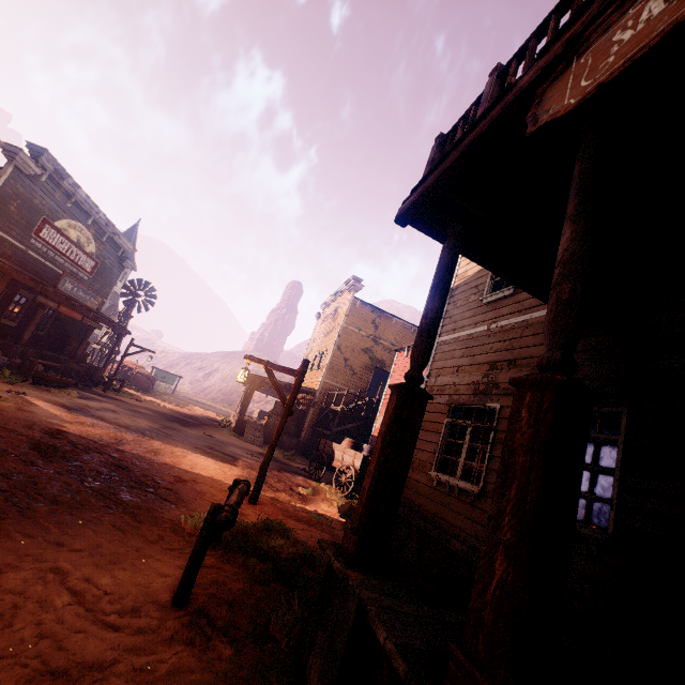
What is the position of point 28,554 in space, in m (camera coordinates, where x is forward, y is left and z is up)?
(3.22, 2.95, -2.00)

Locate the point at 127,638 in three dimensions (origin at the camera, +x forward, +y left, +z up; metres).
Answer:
(2.64, 1.65, -2.28)

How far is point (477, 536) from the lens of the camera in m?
5.29

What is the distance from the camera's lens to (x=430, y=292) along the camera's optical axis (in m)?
3.78

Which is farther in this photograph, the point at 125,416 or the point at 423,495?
the point at 125,416

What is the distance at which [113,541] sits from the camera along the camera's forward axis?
13.1 feet

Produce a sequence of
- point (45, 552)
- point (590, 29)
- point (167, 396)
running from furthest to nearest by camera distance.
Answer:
point (167, 396) > point (45, 552) > point (590, 29)

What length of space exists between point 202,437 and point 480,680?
15.0 metres

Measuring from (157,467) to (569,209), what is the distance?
869cm

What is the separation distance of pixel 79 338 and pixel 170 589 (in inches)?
850

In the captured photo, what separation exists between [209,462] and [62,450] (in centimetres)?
406

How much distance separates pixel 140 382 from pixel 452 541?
1154 inches

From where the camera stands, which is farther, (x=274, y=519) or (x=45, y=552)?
(x=274, y=519)

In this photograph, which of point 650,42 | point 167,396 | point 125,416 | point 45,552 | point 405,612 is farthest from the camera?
point 167,396

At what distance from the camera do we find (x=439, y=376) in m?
8.08

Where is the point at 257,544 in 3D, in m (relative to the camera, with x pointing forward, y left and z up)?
(5.00, 1.24, -2.95)

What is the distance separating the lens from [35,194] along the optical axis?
49.2 feet

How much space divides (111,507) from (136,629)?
8.58ft

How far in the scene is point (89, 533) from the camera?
3.96 metres

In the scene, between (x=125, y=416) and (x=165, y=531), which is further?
(x=125, y=416)

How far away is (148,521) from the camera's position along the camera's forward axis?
482 cm

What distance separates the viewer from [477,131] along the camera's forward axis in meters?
2.90

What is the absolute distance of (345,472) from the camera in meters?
12.7
